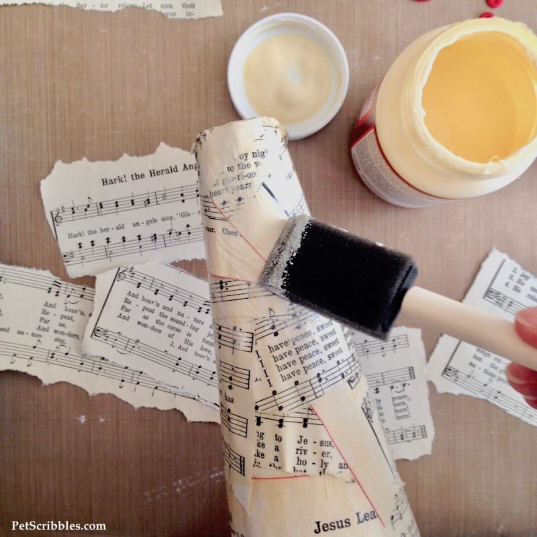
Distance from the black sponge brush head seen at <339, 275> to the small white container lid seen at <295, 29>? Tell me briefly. Just about 0.165 metres.
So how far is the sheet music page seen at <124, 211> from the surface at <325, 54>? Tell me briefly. Straight line: 0.147 metres.
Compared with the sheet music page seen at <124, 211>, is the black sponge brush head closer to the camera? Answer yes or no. yes
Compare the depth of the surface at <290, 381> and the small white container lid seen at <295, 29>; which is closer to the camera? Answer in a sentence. The nearer one is the surface at <290, 381>.
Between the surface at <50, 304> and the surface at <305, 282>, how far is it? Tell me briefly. About 0.175 metres apart.
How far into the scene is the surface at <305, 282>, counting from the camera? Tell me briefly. 0.285 metres or so.
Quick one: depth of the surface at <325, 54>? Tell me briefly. 0.367 metres, roughly.
